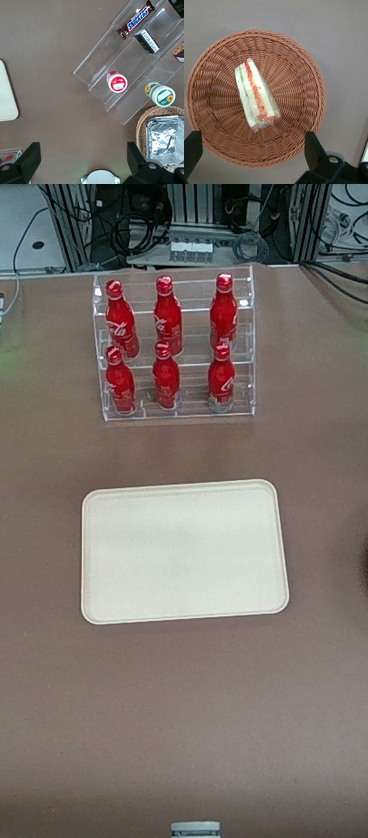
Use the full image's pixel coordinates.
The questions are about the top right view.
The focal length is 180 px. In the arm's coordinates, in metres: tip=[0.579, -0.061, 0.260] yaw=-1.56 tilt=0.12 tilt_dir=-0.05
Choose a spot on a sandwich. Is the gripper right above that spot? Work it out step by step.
Sandwich: pixel (256, 96)
Where the gripper would land: (259, 104)
Gap right in the image ≈ -0.006 m
Gap up in the image ≈ 0.012 m
Image right, in the arm's axes = (cos(yaw), sin(yaw)) = (cos(-1.56), sin(-1.56)) = (0.011, -1.000)
Image up, in the arm's axes = (-sin(yaw), cos(yaw)) = (1.000, 0.011)
Move = gap right · image right + gap up · image up = -0.006 · (0.011, -1.000) + 0.012 · (1.000, 0.011) = (0.012, 0.006) m
Target = tip + move = (0.579, -0.061) + (0.012, 0.006) = (0.591, -0.055) m
Length of the move = √(0.012² + 0.006²) = 0.013 m
Lined up (within 0.02 m)? 0.013 < 0.02, so yes
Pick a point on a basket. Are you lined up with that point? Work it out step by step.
Basket: pixel (213, 103)
Where the gripper would land: (259, 104)
Gap right in the image ≈ -0.113 m
Gap up in the image ≈ -0.018 m
Image right, in the arm's axes = (cos(yaw), sin(yaw)) = (cos(-1.56), sin(-1.56)) = (0.011, -1.000)
Image up, in the arm's axes = (-sin(yaw), cos(yaw)) = (1.000, 0.011)
Move = gap right · image right + gap up · image up = -0.113 · (0.011, -1.000) + (-0.018) · (1.000, 0.011) = (-0.019, 0.113) m
Target = tip + move = (0.579, -0.061) + (-0.019, 0.113) = (0.560, 0.052) m
Length of the move = √((-0.019)² + 0.113²) = 0.115 m
Lined up (within 0.02 m)? 0.115 ≥ 0.02, so no
